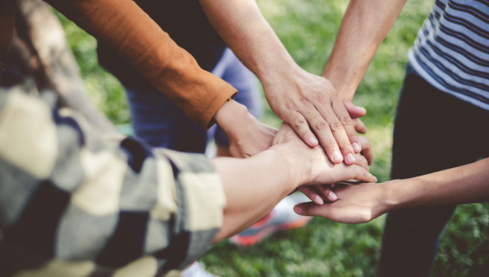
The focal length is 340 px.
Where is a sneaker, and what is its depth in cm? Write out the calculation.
Location: (274, 221)
Edges: (235, 243), (309, 200)
Size in pixels = sqrt((309 - 235)^2 + (243 - 200)^2) = 86 px
Real size ≈ 23.5 cm
Depth = focal length * real size / size in pixels = 340 * 23.5 / 86 = 92.9 cm
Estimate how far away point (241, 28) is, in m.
0.627
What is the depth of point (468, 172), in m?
0.501
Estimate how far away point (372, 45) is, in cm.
66.0
